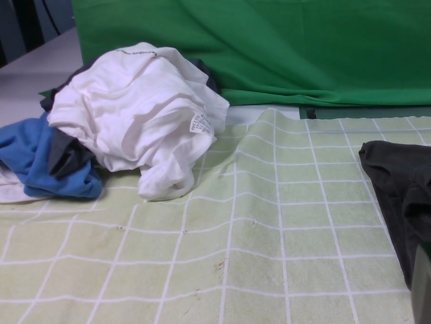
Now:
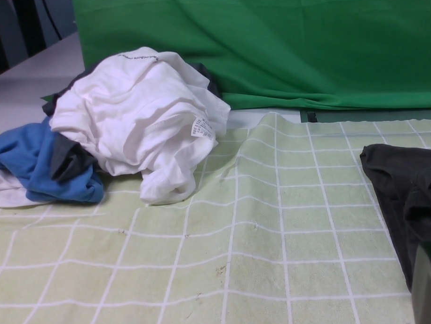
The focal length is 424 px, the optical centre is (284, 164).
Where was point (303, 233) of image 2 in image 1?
[301, 229]
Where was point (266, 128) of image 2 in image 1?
[264, 124]
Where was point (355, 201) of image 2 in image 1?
[354, 198]
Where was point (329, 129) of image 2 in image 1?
[328, 126]
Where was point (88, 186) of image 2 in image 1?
[86, 182]
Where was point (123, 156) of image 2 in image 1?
[122, 152]
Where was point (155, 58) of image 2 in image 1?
[154, 54]
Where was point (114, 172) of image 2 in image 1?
[112, 168]
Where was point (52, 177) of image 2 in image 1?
[50, 173]
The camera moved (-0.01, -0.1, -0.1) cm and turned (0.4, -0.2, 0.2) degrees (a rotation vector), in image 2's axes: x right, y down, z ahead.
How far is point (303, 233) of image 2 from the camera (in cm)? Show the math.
Match in image 1: (301, 229)
Lens distortion: small
Without the rotation = (301, 229) rotated by (-0.4, 0.2, -0.2) degrees = (303, 232)
Parallax in y = 232 − 233 = -1 px, too small to triangulate
Depth ≈ 38.9 cm
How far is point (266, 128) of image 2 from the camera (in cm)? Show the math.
Match in image 1: (264, 124)
Lens distortion: small
Without the rotation = (264, 124) rotated by (-0.4, 0.2, -0.2) degrees = (265, 127)
Parallax in x = 265 − 266 = -1 px, too small to triangulate
Depth ≈ 54.5 cm
